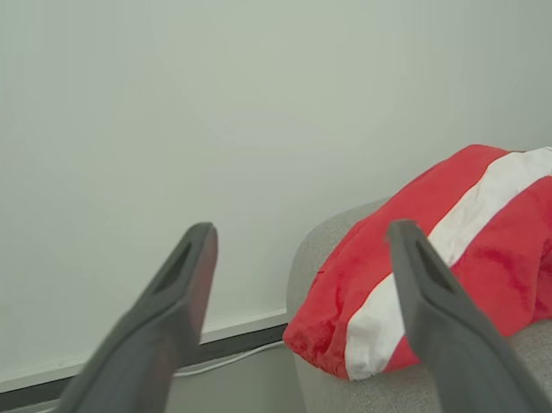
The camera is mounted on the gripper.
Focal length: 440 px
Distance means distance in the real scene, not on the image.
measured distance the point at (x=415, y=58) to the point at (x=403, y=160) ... 14.5 cm
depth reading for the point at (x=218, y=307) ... 69.8 cm
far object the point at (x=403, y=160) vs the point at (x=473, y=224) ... the point at (x=403, y=160)
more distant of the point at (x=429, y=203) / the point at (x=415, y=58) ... the point at (x=415, y=58)
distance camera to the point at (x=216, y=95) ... 55.9 cm
